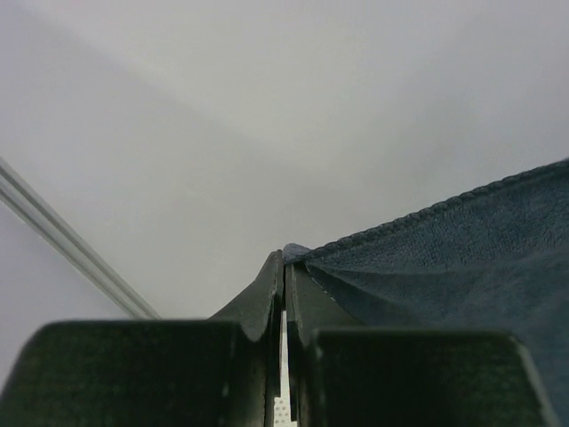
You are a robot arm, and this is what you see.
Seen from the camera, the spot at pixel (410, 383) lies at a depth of 1.2 inches.
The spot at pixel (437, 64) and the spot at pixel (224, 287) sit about 20.2 inches from each other.
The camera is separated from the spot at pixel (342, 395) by 1.2 inches.
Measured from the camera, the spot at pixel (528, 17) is 13.7 inches away.
